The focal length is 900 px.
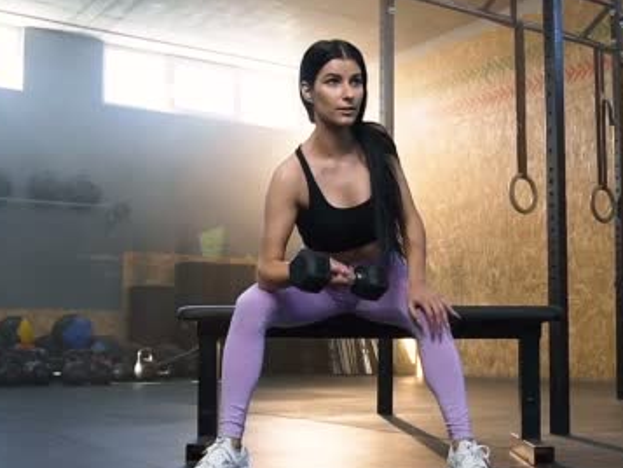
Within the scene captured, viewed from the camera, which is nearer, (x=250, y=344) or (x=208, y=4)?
(x=250, y=344)

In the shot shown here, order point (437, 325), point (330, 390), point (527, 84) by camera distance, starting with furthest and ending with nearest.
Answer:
point (527, 84) → point (330, 390) → point (437, 325)

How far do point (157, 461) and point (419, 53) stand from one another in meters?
5.86

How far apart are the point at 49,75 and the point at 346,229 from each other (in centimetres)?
614

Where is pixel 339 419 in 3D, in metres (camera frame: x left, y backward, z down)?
(-0.10, -3.33, 0.69)

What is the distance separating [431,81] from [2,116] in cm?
344

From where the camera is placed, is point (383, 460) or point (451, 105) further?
point (451, 105)

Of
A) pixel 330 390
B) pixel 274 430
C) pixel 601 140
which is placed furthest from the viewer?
pixel 330 390

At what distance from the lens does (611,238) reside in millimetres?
5677

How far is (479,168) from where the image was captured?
6.73 metres

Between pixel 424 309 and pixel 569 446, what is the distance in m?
0.98

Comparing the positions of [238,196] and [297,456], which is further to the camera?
[238,196]

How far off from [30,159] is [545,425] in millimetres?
5353

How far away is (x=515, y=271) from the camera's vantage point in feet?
20.8

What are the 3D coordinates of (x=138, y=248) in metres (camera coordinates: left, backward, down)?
(1.47, -7.71, 0.13)

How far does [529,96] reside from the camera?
6380mm

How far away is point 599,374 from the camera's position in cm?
562

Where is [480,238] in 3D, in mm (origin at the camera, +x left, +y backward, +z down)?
(-1265, -6669, 33)

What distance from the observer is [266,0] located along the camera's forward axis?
22.0 ft

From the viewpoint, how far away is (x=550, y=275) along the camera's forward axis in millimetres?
2802

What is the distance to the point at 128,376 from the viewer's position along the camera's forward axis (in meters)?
6.14

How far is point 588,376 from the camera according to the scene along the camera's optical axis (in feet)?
18.7

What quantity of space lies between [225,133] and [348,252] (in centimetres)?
645
